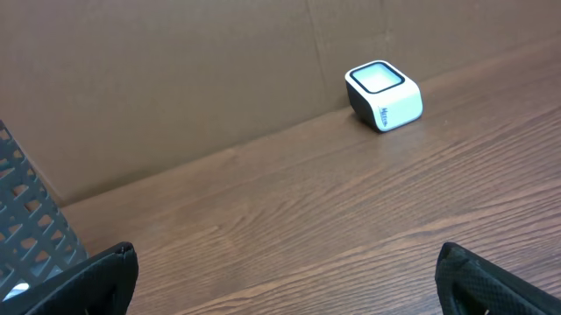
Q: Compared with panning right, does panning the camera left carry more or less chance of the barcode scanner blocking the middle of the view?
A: less
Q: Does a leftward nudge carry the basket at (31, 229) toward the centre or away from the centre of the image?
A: away from the centre
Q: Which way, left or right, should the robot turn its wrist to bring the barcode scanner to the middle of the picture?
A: right
